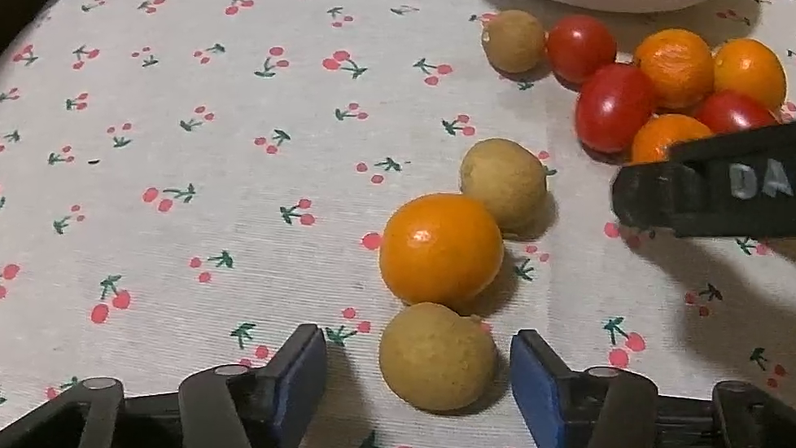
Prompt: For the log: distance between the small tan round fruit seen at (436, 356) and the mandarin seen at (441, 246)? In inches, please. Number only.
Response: 1.2

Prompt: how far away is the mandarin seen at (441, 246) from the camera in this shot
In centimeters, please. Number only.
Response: 16.4

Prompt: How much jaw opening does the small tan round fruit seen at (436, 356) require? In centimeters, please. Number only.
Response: 3.1

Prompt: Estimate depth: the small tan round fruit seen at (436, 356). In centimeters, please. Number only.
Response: 15.0

